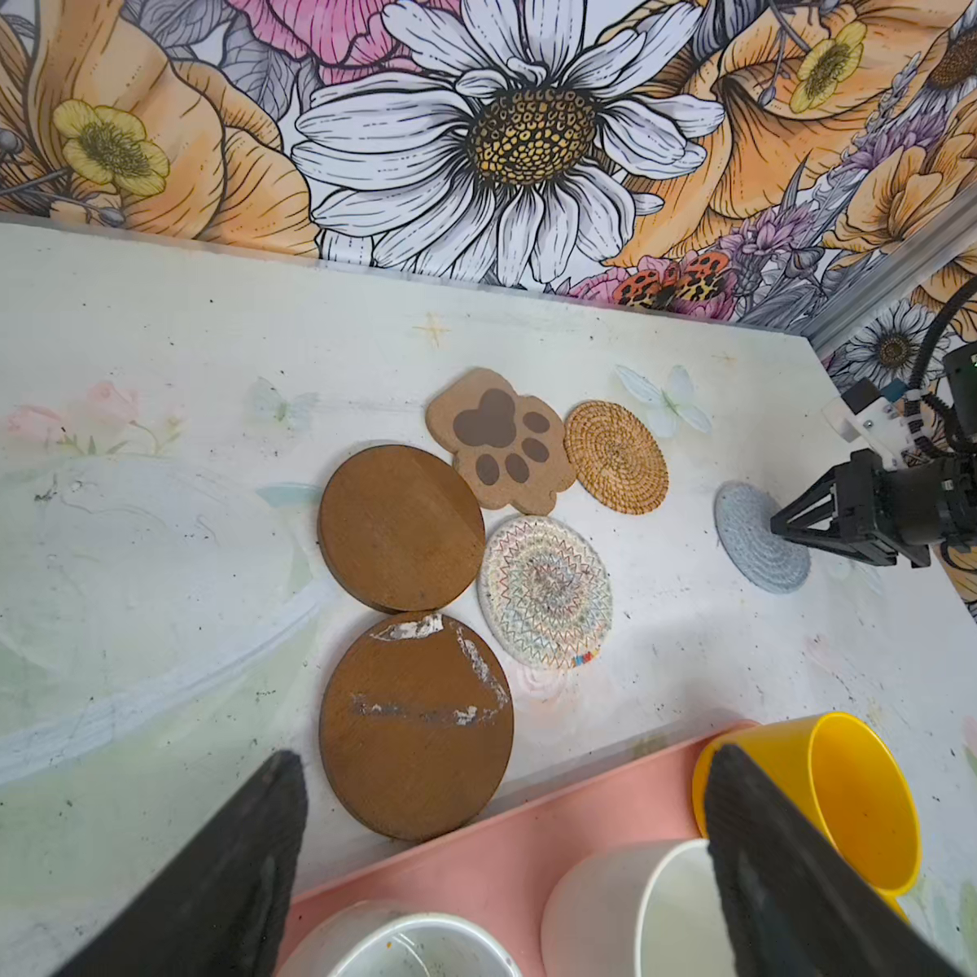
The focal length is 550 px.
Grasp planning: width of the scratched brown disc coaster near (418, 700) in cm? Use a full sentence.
Edge to edge, the scratched brown disc coaster near (418, 700) spans 10.9 cm.

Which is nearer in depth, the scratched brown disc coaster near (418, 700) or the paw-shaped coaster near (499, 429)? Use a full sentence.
Depth-wise, of the scratched brown disc coaster near (418, 700) and the paw-shaped coaster near (499, 429), the nearer is the scratched brown disc coaster.

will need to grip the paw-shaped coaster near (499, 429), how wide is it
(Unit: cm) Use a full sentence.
In reality, the paw-shaped coaster near (499, 429) is 12.1 cm wide.

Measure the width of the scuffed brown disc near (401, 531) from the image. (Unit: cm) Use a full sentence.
For the scuffed brown disc near (401, 531), the width is 10.8 cm.

